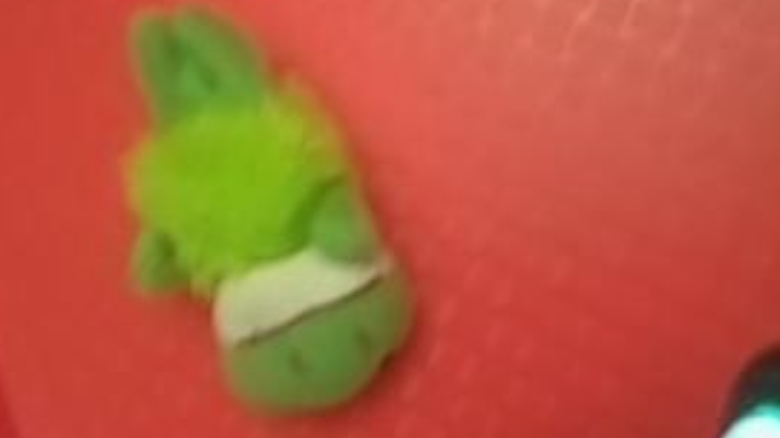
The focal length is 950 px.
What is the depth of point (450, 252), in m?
0.180
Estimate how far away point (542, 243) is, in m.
0.176
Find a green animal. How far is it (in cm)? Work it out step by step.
Position in the image: (240, 182)
Edge pixels: (146, 12), (328, 407)
Span in pixels = √((328 − 146)² + (407 − 12)²) = 435 px
True span ≈ 7.7 cm
Distance = focal length × true span ÷ span in pixels = 950 × 7.7 ÷ 435 = 16.8 cm
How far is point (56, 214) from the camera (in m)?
0.201
